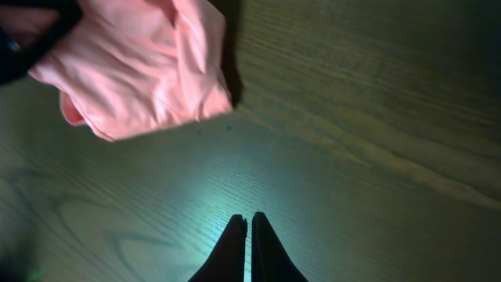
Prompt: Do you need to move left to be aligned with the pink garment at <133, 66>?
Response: yep

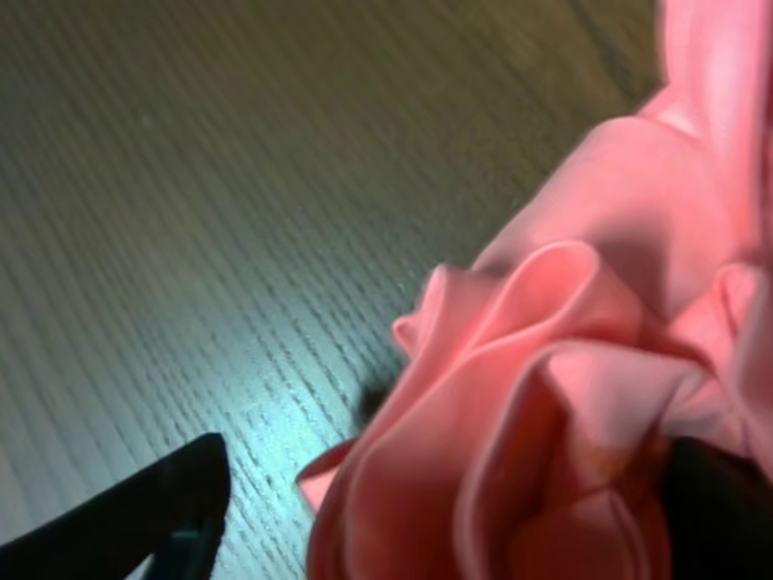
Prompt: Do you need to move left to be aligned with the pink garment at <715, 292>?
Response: nope

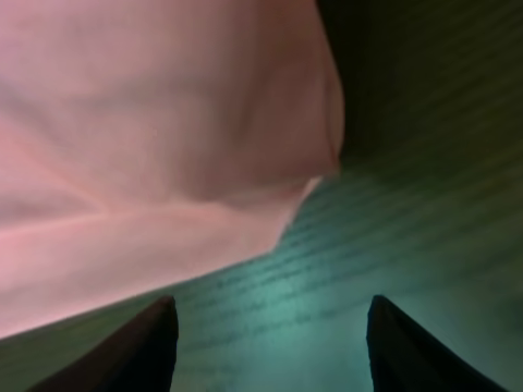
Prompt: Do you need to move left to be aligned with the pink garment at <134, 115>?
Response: yep

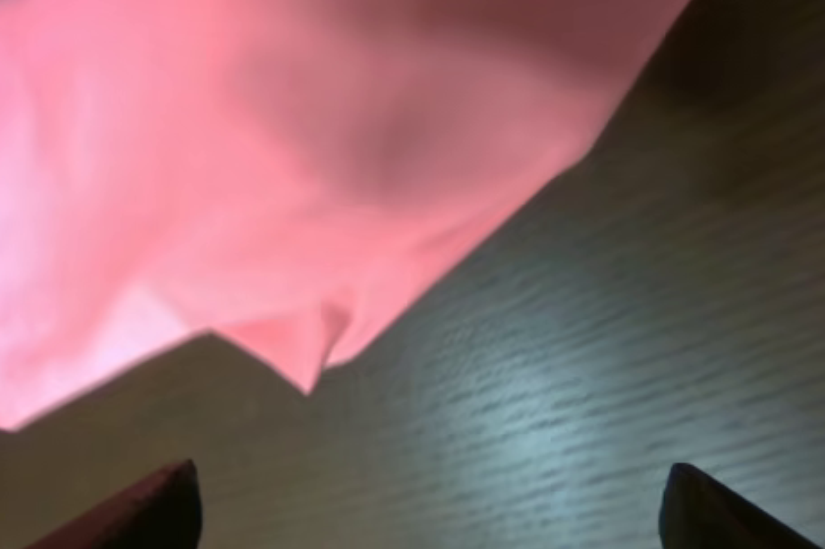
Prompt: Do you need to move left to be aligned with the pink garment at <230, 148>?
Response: yep

